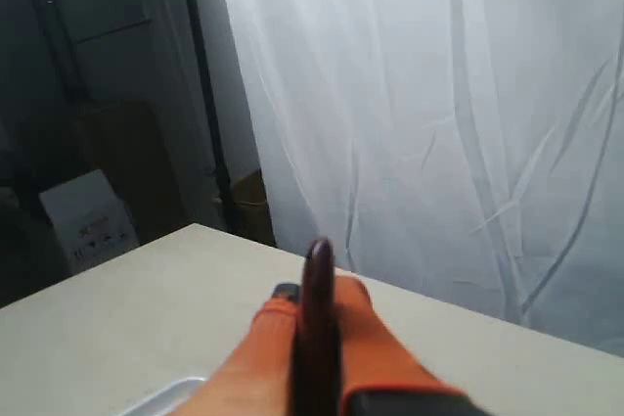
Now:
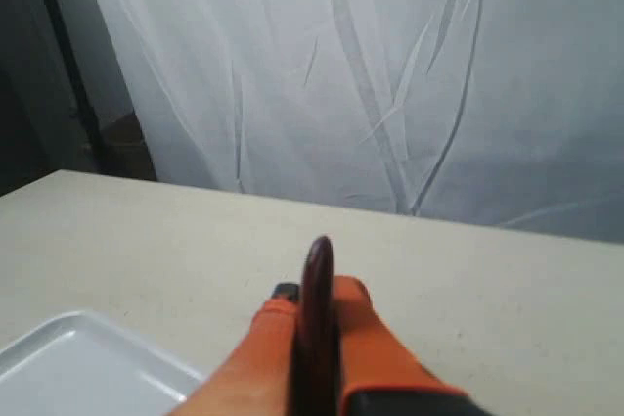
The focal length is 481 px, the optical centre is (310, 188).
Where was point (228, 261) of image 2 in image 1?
hidden
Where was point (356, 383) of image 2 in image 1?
on the gripper
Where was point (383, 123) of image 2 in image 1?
[498, 217]
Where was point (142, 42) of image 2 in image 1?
[275, 118]
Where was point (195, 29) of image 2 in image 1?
[322, 111]
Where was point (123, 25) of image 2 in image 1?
[261, 102]
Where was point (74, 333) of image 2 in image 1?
hidden
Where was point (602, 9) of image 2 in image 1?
out of view
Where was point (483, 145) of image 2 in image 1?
[608, 254]
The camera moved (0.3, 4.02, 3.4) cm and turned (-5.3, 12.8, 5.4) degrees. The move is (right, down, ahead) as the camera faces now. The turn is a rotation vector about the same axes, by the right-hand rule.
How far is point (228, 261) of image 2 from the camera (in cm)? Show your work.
Same point in image 1: hidden, so can't triangulate
Depth by eye ~ 43.9 cm
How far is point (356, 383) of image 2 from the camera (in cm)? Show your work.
Same point in image 1: it moves with the camera, so can't triangulate
Depth by eye ~ 7.3 cm
